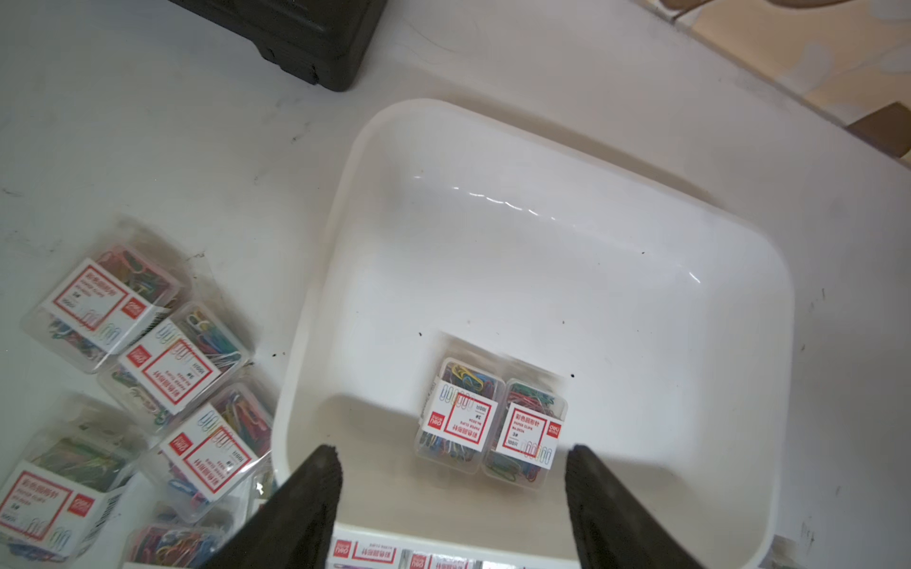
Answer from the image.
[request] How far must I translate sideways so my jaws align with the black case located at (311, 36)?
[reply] The side offset from the fingertips to the black case located at (311, 36) works out to 9.4 cm left.
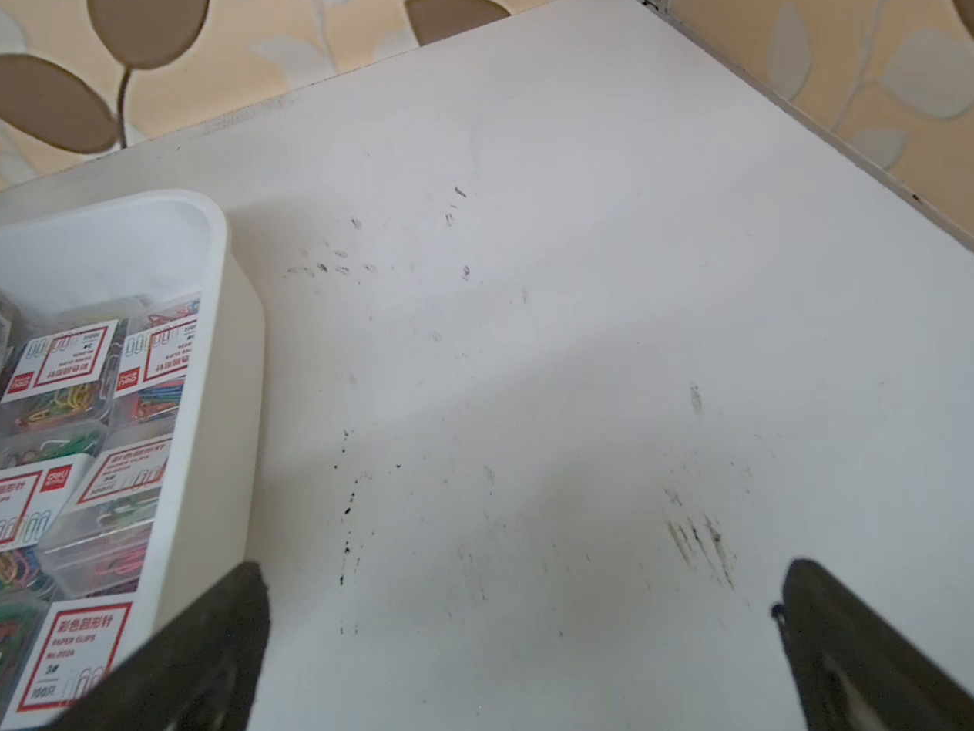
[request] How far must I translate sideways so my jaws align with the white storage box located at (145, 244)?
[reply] The side offset from the fingertips to the white storage box works out to 20.7 cm left.
